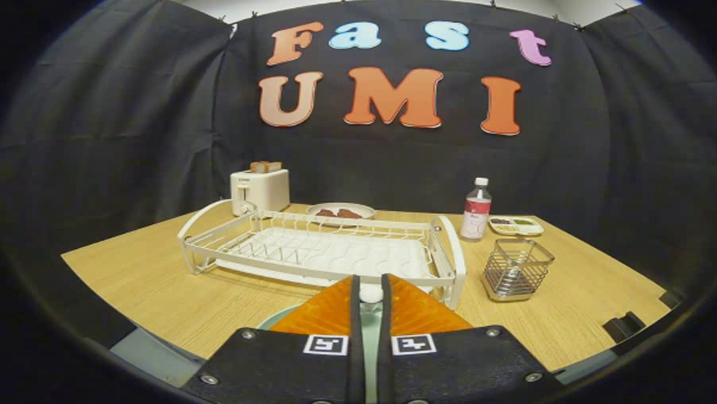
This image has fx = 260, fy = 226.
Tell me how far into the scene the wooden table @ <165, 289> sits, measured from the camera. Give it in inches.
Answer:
Roughly 12.3 in.
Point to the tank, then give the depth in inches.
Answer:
The camera can't see the tank from here.
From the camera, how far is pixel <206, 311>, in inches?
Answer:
Looks like 11.2 in.
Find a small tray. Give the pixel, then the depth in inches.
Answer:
<515, 225>, 26.0 in
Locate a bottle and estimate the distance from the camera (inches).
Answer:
<476, 209>, 21.9 in
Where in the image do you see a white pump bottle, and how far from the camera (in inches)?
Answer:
I can't find the white pump bottle in this picture.
